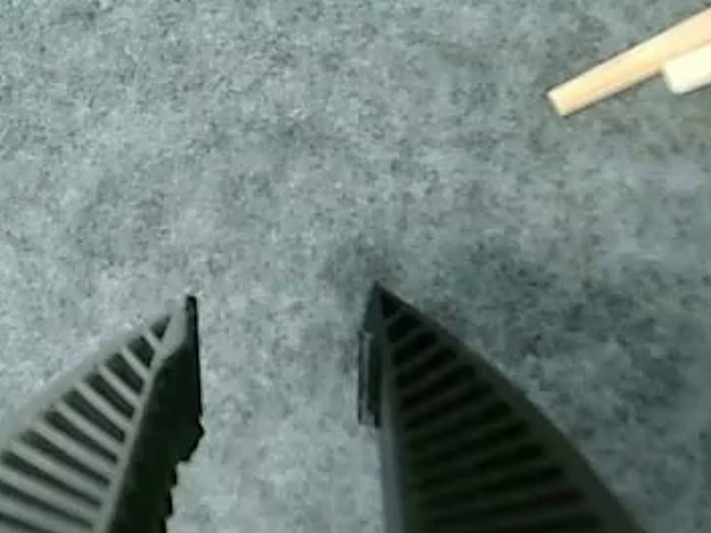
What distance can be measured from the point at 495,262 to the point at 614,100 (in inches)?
1.21

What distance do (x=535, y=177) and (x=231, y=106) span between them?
0.174 ft

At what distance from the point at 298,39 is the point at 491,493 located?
8.9 cm

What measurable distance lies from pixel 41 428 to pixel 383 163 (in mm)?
72

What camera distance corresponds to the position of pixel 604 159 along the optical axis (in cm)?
14.2

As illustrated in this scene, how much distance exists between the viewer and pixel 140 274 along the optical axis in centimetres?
15.7

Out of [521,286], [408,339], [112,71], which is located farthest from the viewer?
[112,71]

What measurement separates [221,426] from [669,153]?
0.268ft

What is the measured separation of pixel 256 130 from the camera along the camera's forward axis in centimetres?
15.6

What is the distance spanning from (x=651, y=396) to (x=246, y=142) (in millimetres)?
75

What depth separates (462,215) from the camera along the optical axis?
0.15 m

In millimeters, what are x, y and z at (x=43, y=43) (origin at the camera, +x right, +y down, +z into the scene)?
(-59, -42, 167)

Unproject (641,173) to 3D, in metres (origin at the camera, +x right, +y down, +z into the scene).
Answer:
(0.043, -0.014, 0.141)

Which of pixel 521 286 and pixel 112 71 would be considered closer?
pixel 521 286

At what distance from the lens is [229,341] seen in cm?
15.2

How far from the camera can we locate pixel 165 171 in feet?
0.52

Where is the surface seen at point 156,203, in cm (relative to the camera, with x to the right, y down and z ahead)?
(-3.5, -1.1, 15.8)

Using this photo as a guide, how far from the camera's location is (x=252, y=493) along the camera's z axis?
0.488 ft

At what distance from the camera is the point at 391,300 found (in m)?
0.13

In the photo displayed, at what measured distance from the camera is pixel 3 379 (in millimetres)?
161

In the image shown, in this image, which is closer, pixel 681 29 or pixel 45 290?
pixel 681 29

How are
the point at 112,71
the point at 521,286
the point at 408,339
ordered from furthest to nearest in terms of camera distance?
the point at 112,71, the point at 521,286, the point at 408,339

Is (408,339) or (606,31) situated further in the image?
(606,31)
